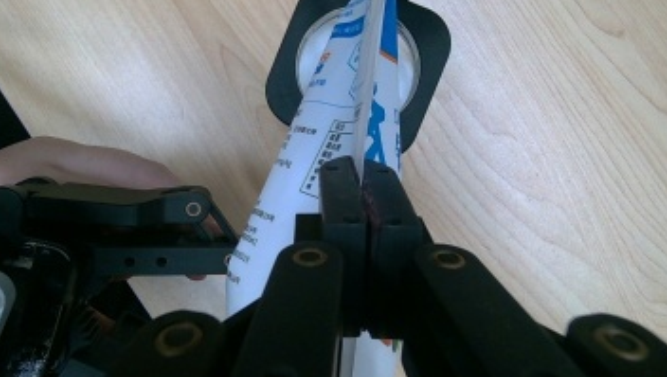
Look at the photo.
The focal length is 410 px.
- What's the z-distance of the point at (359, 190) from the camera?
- 9.6cm.
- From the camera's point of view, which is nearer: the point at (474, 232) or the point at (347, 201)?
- The point at (347, 201).
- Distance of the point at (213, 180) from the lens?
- 26.9cm.
